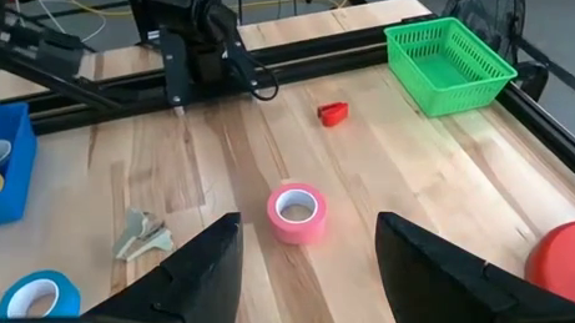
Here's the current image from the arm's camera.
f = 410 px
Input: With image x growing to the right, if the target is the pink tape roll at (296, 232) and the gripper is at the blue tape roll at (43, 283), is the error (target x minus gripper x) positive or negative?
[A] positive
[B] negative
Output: [A]
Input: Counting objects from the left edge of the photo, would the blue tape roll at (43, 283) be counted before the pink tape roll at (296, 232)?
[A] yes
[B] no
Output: [A]
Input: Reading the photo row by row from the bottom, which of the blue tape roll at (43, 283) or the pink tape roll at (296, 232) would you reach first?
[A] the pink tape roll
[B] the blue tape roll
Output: [B]
